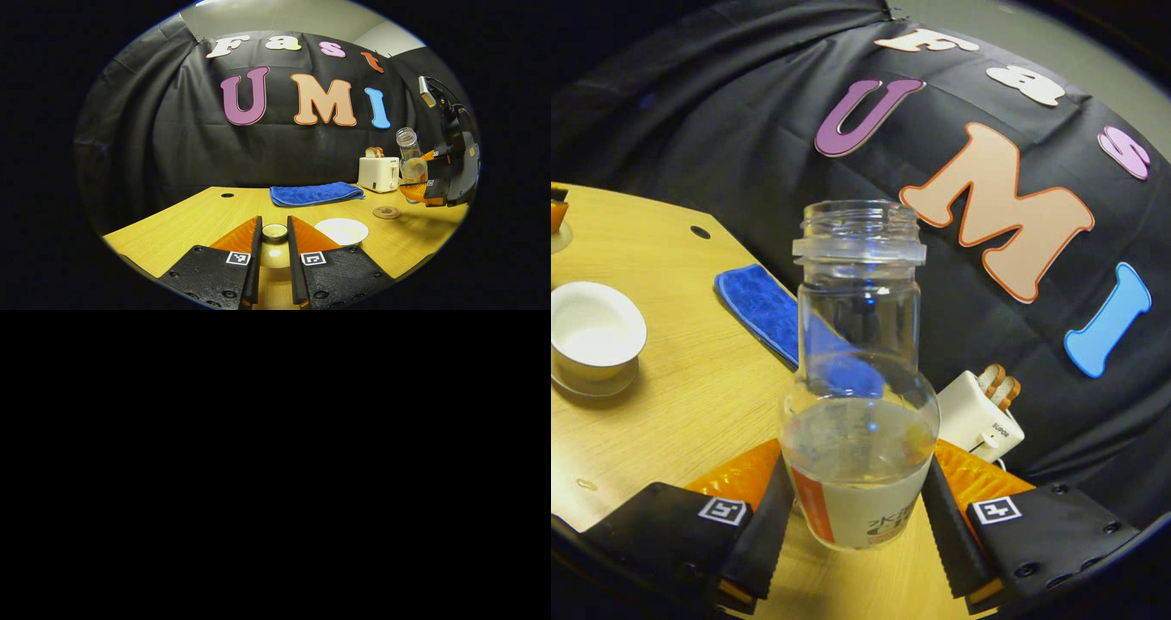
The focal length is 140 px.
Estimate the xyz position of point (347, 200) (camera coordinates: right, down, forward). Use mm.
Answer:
(264, 174, 430)

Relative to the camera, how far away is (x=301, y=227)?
0.410ft

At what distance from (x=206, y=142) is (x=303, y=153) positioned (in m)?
0.494

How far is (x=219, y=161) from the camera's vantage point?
0.666 metres

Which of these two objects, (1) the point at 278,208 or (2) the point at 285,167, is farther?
(2) the point at 285,167

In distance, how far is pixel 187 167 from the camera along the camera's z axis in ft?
2.060

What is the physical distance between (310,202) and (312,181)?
254 mm

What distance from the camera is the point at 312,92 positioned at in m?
0.615

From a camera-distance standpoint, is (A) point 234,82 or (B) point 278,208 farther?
(A) point 234,82

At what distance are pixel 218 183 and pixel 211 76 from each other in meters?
0.712

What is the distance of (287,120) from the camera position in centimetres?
63.8

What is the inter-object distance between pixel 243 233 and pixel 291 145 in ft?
1.873

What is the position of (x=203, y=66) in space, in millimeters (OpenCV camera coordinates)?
(-447, -655, 598)

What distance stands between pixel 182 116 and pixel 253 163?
0.482 meters

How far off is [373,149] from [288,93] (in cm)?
51.7

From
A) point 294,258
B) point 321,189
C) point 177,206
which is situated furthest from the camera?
point 321,189

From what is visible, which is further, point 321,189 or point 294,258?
point 321,189

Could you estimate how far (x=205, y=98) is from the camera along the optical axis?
62.0 centimetres

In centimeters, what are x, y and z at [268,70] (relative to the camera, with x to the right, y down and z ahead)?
(-3.3, -54.5, 61.8)

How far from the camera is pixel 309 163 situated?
25.71 inches

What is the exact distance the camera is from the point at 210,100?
0.628 m

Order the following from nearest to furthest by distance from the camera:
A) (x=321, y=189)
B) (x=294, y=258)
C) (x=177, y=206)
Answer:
1. (x=294, y=258)
2. (x=177, y=206)
3. (x=321, y=189)

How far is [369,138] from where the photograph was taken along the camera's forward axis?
0.628 meters
